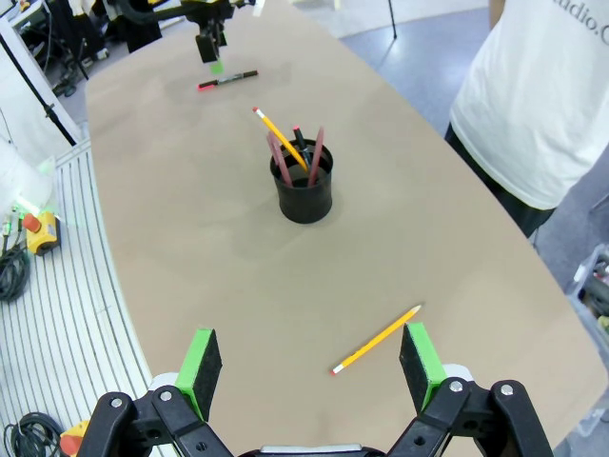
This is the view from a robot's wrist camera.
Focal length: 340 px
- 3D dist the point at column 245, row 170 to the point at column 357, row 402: 396 mm
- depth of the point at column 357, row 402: 407 mm
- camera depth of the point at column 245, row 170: 567 mm
